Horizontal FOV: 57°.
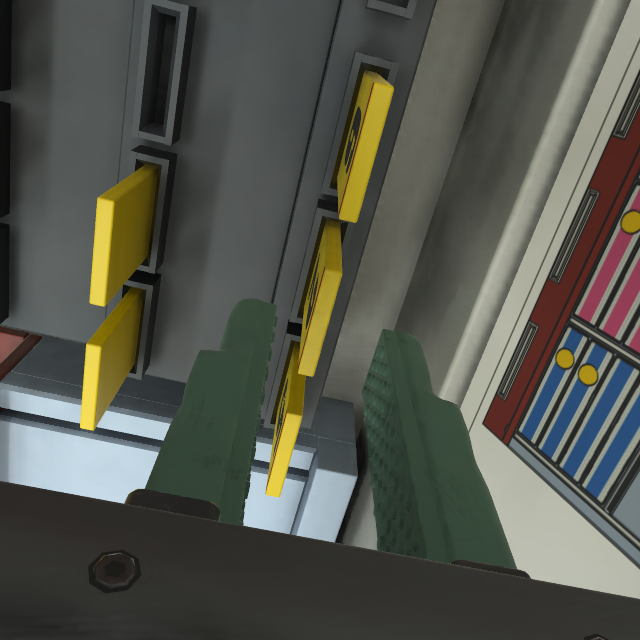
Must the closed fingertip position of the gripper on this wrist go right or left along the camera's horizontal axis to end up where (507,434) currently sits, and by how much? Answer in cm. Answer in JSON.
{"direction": "right", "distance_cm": 5.9}

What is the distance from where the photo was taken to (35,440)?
0.283m

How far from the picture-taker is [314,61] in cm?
19.7

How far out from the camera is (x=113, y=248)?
173 millimetres

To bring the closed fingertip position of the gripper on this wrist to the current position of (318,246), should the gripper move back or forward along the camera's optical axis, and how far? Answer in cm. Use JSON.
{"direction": "forward", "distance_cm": 4.8}

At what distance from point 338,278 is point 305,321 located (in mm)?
33

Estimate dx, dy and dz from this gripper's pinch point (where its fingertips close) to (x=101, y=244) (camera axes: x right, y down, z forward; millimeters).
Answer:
(-64, -29, 17)

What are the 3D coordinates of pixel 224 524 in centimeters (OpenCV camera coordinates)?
(-1.0, 2.2, 6.4)

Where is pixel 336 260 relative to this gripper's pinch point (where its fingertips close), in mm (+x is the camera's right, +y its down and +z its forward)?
(4, -24, 12)

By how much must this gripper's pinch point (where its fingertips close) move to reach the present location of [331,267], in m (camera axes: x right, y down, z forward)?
(0.003, -0.022, 0.006)

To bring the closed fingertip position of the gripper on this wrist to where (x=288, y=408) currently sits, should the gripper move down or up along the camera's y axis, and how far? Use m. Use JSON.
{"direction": "down", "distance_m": 0.020}

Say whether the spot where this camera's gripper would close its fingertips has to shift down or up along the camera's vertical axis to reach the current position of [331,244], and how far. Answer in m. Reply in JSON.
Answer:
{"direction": "up", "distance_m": 0.030}

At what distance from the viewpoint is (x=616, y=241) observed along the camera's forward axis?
0.154 metres

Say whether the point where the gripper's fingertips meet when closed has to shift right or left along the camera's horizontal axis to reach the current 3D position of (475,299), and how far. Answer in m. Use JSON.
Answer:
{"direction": "right", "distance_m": 0.051}

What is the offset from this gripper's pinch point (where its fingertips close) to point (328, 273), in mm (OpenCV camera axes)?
(2, -20, 5)

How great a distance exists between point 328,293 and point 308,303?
3.3 centimetres

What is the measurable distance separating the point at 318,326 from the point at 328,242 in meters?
0.029

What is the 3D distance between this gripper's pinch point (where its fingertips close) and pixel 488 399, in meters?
0.071

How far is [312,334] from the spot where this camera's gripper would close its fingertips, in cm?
1.4

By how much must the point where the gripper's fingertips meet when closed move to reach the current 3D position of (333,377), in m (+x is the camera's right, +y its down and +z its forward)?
(0.007, 0.024, 0.170)
